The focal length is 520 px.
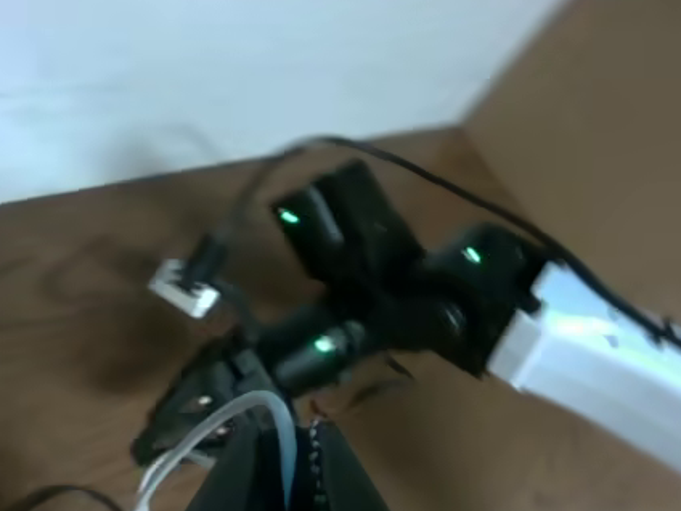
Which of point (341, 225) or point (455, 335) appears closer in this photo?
point (455, 335)

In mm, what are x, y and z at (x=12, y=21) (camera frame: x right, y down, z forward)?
(-237, -169, 354)

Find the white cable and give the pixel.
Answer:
(219, 413)

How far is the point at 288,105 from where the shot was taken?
25.78 inches

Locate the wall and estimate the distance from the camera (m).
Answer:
(92, 73), 0.435 m

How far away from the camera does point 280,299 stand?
601mm

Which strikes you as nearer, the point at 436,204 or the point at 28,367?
the point at 28,367

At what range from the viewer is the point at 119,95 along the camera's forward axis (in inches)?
18.70

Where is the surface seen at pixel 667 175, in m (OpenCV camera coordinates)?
(0.477, -0.117, 0.816)

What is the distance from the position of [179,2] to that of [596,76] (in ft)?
2.22

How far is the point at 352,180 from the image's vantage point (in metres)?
0.33

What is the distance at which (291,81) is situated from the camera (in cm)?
61.7

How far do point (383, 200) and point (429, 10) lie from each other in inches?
16.81

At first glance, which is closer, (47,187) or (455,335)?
(455,335)

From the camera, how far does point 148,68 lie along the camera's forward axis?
1.535ft

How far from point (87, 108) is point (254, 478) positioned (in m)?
0.48

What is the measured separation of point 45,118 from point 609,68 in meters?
0.79

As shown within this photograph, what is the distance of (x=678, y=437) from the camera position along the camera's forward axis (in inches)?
10.45

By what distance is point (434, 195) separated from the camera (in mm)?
873
